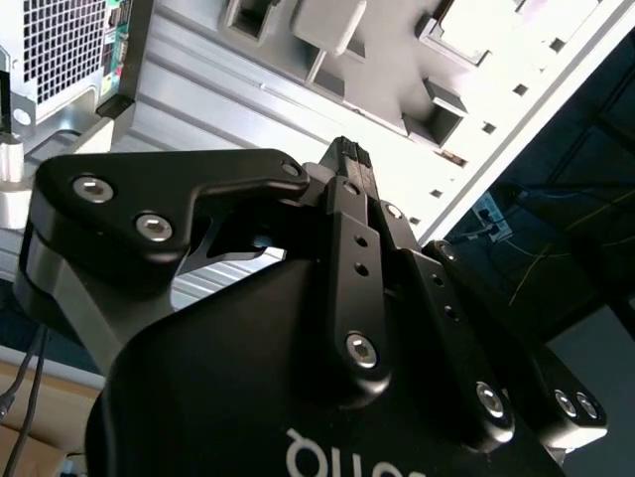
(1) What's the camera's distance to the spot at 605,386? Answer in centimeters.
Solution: 146.4 cm
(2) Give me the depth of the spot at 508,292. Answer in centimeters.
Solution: 161.7 cm
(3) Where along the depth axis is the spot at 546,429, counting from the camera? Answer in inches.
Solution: 3.4 in
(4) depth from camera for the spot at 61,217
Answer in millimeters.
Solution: 69 mm
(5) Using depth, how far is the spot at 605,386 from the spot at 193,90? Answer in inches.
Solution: 70.0 in
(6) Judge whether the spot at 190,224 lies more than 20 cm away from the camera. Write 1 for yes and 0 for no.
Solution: 0
